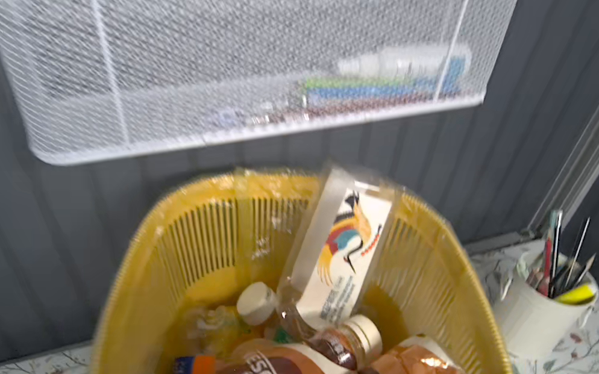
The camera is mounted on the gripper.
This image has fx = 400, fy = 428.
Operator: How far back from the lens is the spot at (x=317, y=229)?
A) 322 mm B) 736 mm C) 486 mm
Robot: A
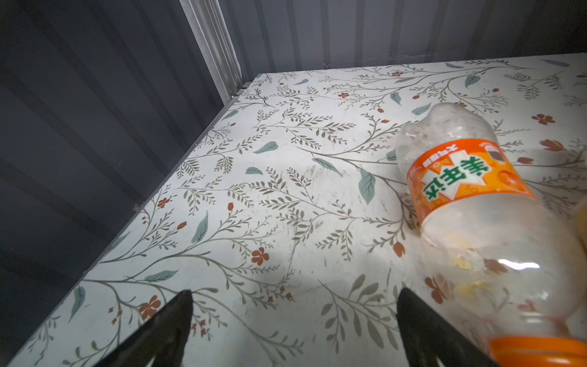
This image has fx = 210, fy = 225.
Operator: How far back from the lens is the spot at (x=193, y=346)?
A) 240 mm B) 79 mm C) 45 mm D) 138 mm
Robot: D
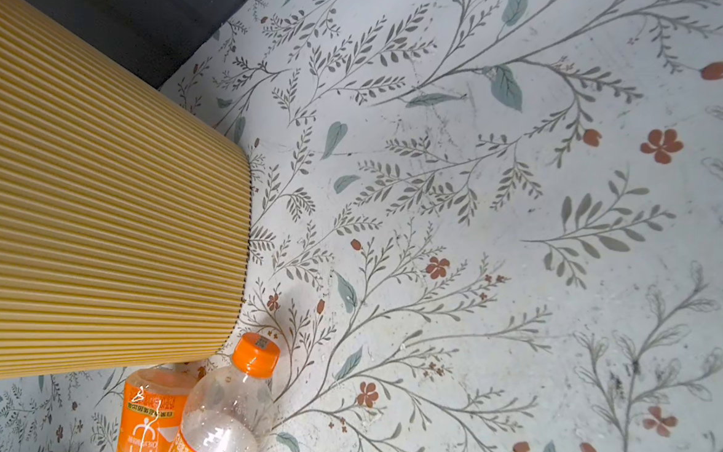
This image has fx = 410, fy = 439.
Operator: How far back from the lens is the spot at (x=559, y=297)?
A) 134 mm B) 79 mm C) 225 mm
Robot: C
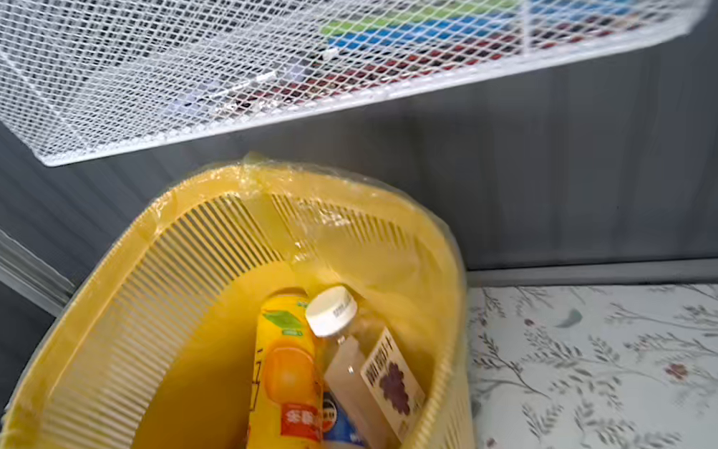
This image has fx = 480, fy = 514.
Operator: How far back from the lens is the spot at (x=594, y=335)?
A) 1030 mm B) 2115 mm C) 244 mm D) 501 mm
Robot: D
